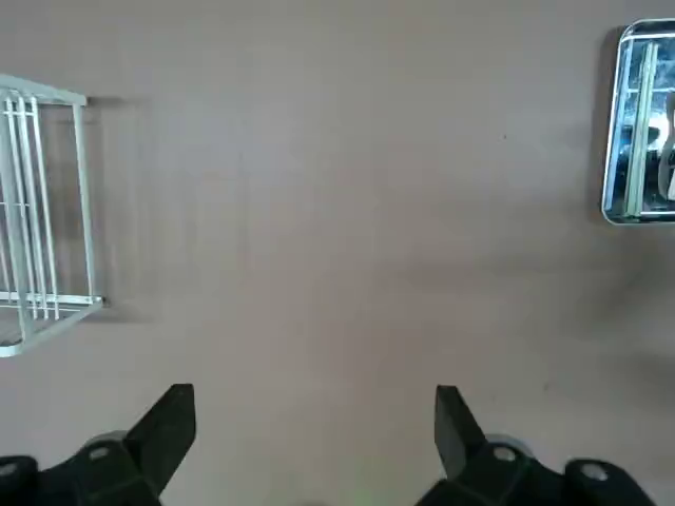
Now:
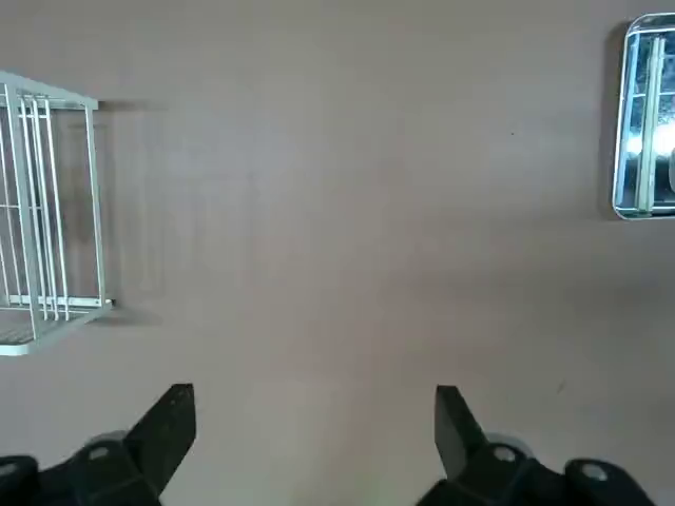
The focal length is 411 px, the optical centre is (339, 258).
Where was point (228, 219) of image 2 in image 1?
[219, 218]
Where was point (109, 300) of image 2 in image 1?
[99, 298]
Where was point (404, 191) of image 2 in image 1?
[396, 192]
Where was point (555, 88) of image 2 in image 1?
[548, 91]
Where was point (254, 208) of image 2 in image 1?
[246, 207]
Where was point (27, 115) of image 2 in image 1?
[14, 112]
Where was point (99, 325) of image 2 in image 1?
[91, 323]
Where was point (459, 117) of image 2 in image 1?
[452, 119]
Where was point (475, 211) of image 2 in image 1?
[466, 213]
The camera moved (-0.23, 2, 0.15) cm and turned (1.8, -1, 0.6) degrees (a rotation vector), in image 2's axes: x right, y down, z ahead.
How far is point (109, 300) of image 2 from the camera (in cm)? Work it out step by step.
Match in image 1: (99, 298)
Lens distortion: small
Without the rotation = (99, 298) rotated by (-1.8, 1, -0.6) degrees = (108, 313)
Shift in y = 313 - 300 = 13 px
Pixels from centre = 313 - 258 = 55 px
Depth = (focal length * move down - pixels from centre * move ahead) / shift = (411 * 2 - 55 * 0.15) / 13 = (822 - 8.25) / 13 = 813.75 / 13 = 62.6 cm
